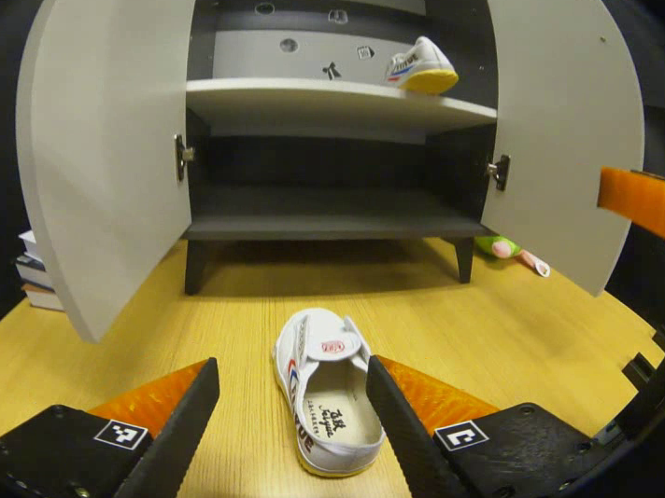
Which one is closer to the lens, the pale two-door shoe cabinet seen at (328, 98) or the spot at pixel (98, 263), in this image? the spot at pixel (98, 263)
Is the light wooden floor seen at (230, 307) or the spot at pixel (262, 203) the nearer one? the light wooden floor seen at (230, 307)
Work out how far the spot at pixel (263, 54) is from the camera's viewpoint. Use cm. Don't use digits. forty-nine centimetres
